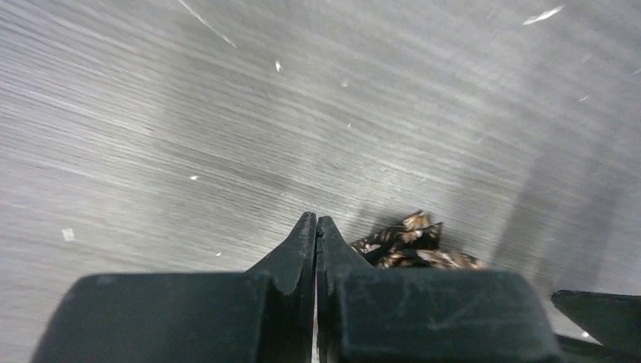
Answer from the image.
- What is the depth value of pixel column 162, row 102? I need it in m. Reply in plain English.
- The depth is 0.161 metres.
- Estimate how far from the lens pixel column 198, row 186 is. I need it in m. Reply in plain English.
- Pixel column 198, row 186 sits about 0.173 metres away.
- Given pixel column 232, row 221 and pixel column 492, row 206, return the one farther from the camera. Reply in plain English.
- Pixel column 492, row 206, I'd say.
- For this image, is pixel column 147, row 155 less than 0.09 metres away from the camera? (yes/no)
- no
